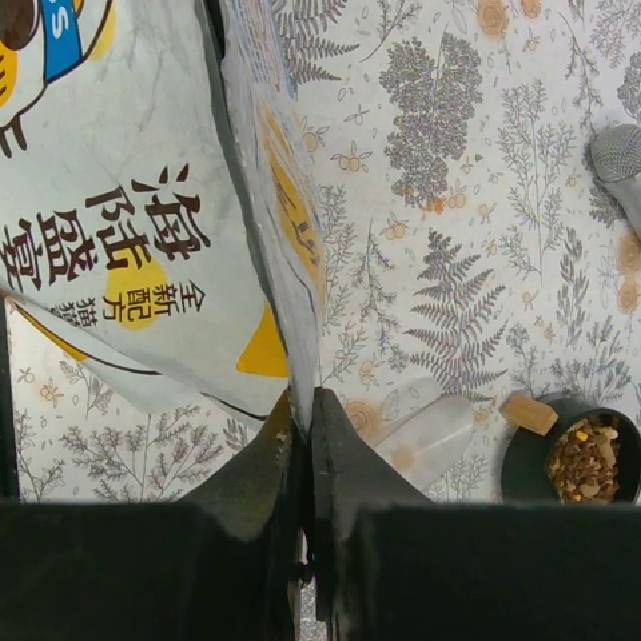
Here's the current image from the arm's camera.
Q1. aim check on the pet food bag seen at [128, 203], tolerance 3 cm
A1. nope

Q2. Which one's closer to my fingers, the small wooden block seen at [525, 413] or the silver microphone seen at [624, 152]? Answer in a sentence.
A2. The small wooden block sits closer.

Q3. In the approach direction, what's the distance between the fingertips and the pet food bag? Report lengths in centimeters. Tell me briefly.
A3. Approx. 5.5 cm.

